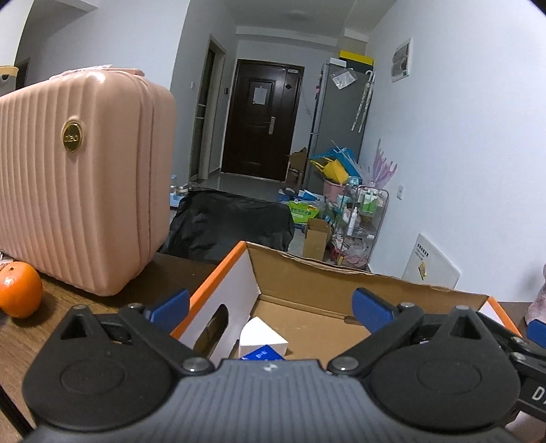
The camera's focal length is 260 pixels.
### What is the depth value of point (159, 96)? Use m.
0.22 meters.

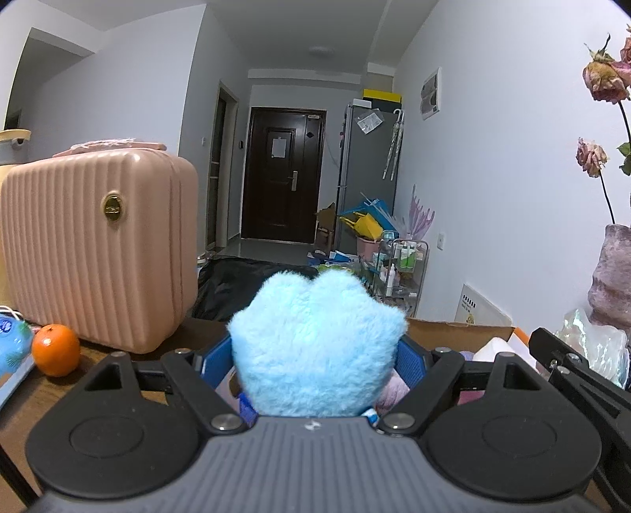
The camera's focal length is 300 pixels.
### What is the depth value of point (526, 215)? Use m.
0.85 meters.

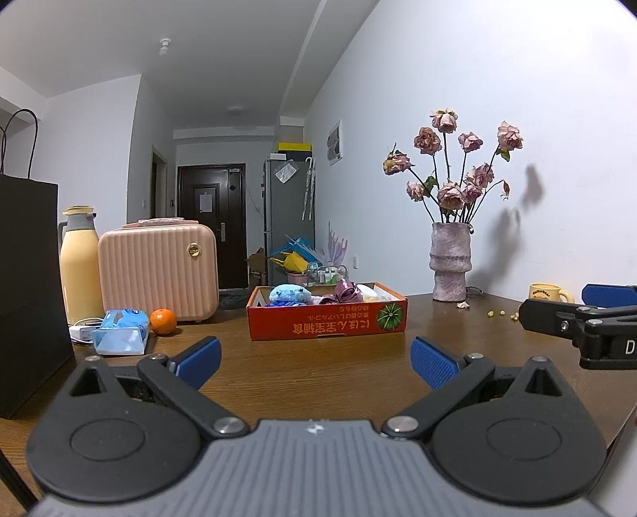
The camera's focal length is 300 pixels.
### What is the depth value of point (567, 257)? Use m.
0.60 meters.

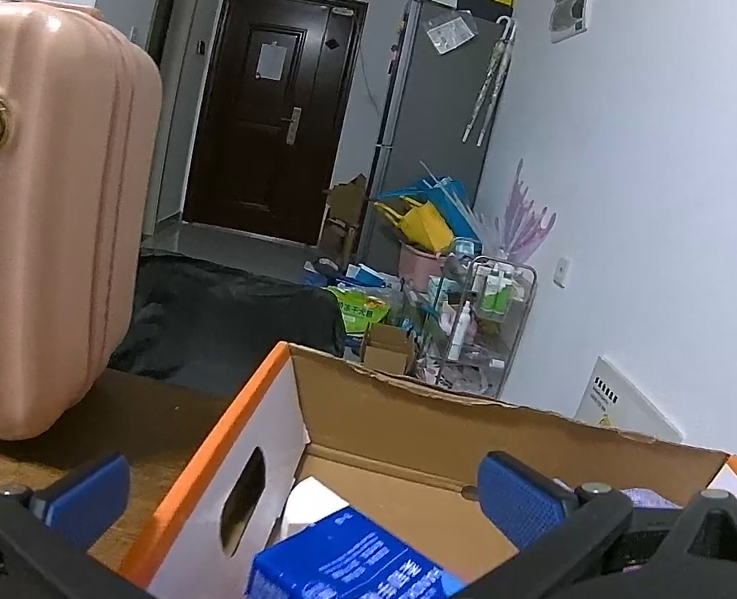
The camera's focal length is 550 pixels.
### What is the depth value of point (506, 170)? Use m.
2.41 meters.

